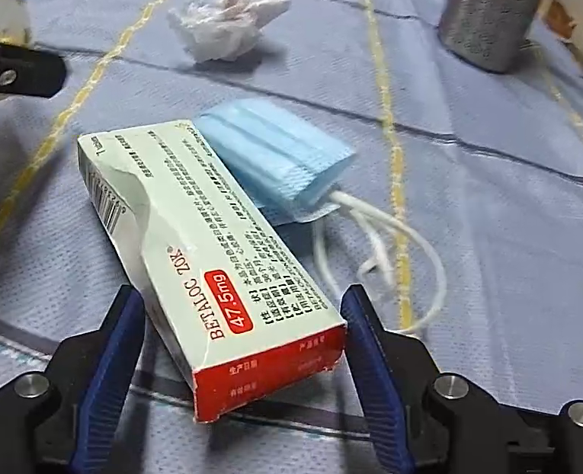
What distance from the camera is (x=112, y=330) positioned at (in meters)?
0.10

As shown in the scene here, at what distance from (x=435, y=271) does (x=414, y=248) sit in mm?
13

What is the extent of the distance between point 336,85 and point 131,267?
0.595ft

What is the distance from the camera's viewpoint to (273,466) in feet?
0.42

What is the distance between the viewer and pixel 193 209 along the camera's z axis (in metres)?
0.13

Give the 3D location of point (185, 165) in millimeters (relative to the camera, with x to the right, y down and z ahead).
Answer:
(-33, -22, 143)

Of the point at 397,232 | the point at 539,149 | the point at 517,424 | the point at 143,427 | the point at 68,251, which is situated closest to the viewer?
the point at 517,424

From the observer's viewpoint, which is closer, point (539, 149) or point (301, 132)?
point (301, 132)

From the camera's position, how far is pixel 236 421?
0.440 ft

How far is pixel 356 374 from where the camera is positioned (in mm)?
108

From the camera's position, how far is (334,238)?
0.19 meters

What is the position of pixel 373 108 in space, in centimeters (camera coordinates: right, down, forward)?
(4.7, -7.1, 25.5)

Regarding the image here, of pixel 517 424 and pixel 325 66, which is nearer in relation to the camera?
pixel 517 424

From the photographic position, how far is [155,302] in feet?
0.37

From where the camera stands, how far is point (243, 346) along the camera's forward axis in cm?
10.6

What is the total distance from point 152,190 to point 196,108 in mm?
104

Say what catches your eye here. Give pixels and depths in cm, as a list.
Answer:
- mask [280,163]: 16.4 cm

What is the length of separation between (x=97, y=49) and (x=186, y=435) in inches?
8.57
